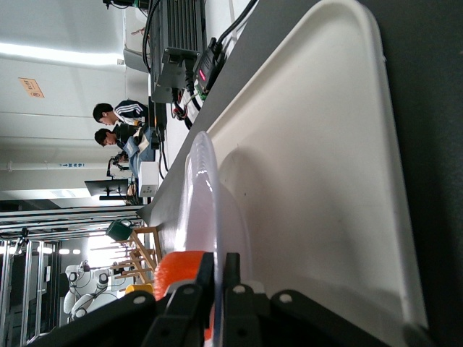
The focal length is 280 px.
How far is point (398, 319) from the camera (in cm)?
10.8
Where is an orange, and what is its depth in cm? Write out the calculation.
Location: (174, 270)
Opposite edges: (154, 282), (203, 252)
Size in pixels = sqrt((203 - 154)^2 + (282 - 252)^2) = 57 px
Actual size ≈ 4.0 cm
Depth = focal length * actual size / size in pixels = 280 * 4.0 / 57 = 19.6 cm
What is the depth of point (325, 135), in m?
0.149
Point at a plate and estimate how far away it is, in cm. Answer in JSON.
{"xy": [204, 188], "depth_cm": 25.4}
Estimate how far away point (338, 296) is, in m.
0.140
